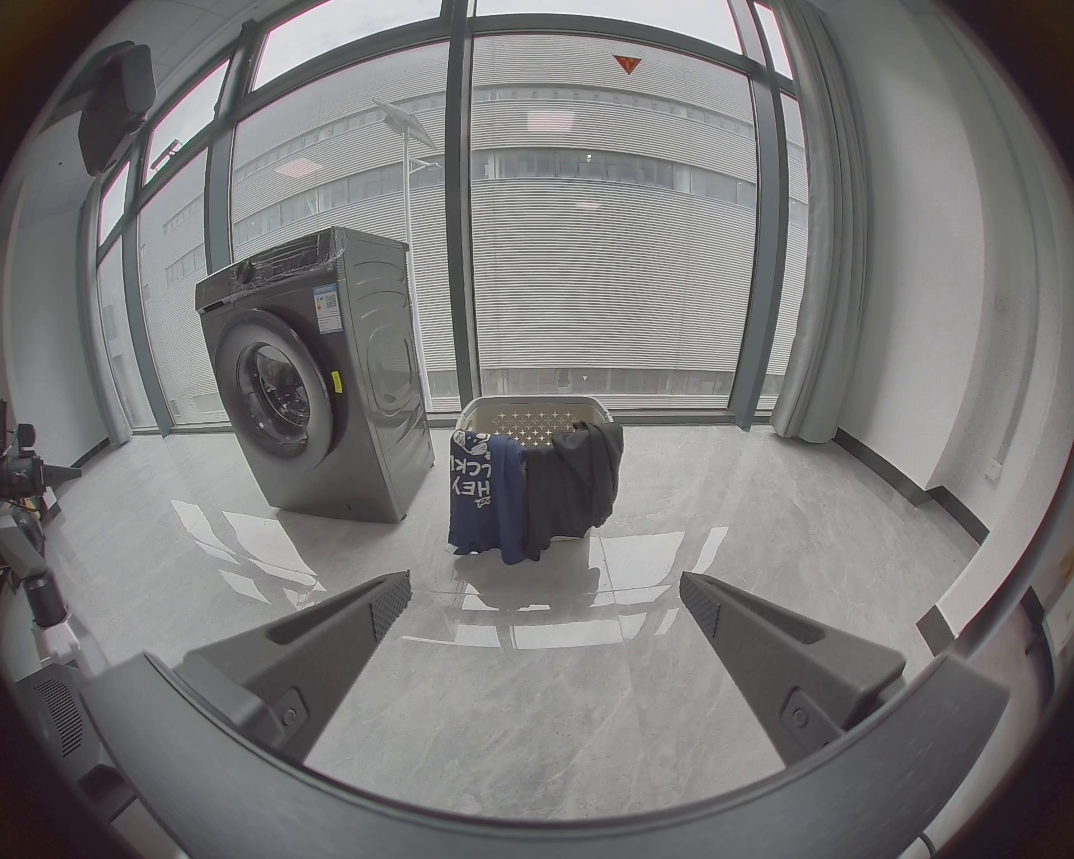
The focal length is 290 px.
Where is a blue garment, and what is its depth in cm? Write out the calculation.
Location: (486, 463)
Edges: (450, 496), (525, 497)
Size in the image = √((525 − 450)² + (497 − 496)²) = 75 px
True size ≈ 17.9 cm
Distance = focal length × true size ÷ size in the image = 290 × 17.9 ÷ 75 = 69.2 cm
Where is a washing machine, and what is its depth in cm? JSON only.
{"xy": [307, 326], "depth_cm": 55.7}
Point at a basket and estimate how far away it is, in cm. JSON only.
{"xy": [527, 419], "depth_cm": 88.8}
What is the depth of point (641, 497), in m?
0.97
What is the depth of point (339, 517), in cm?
83.9
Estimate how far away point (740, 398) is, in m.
1.43
